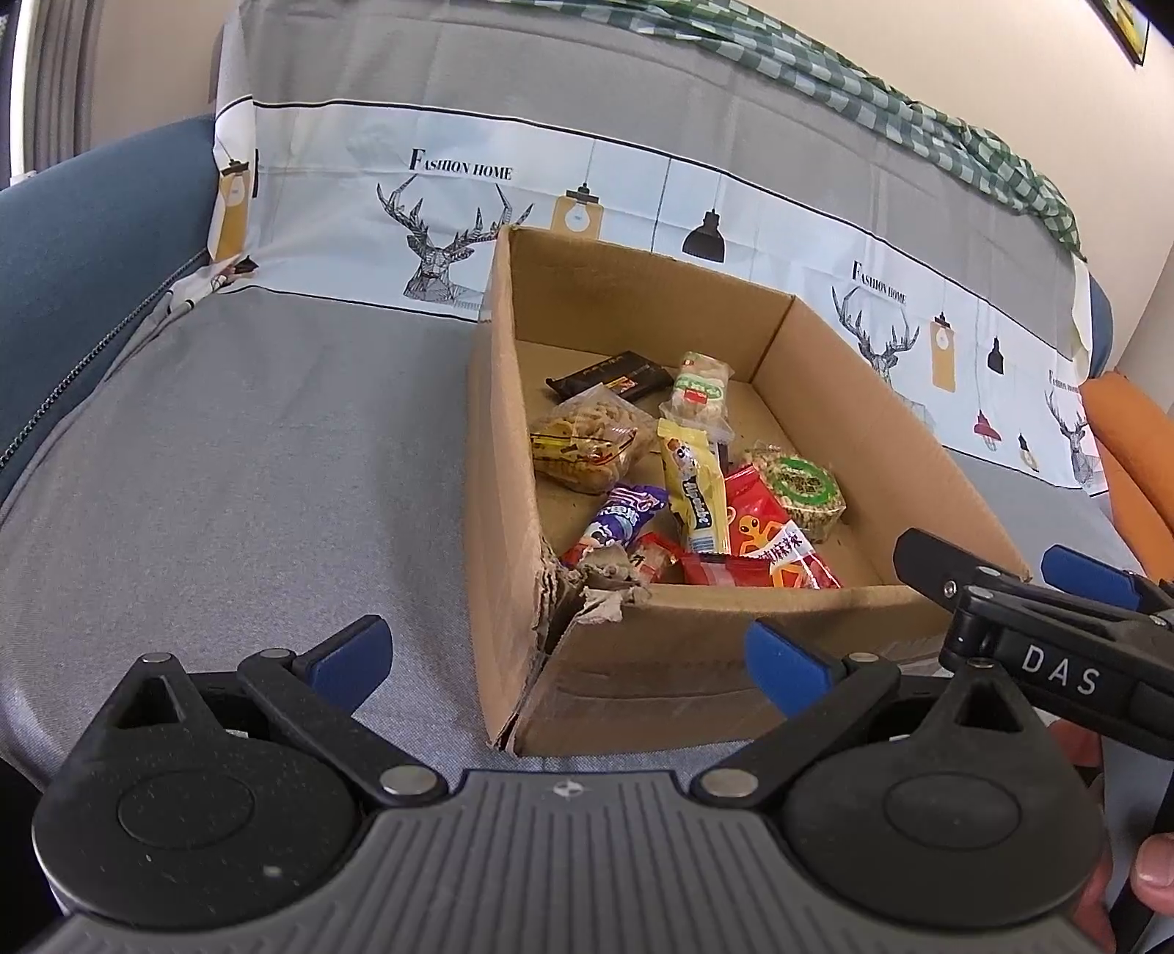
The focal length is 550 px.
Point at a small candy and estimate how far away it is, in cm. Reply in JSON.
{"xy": [629, 508], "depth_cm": 29.2}
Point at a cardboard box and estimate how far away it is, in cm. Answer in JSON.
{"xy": [662, 677], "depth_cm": 18.0}
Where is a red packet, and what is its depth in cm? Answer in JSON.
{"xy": [764, 531], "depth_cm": 31.5}
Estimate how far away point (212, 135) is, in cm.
42.0
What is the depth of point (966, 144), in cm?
62.9
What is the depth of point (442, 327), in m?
0.49
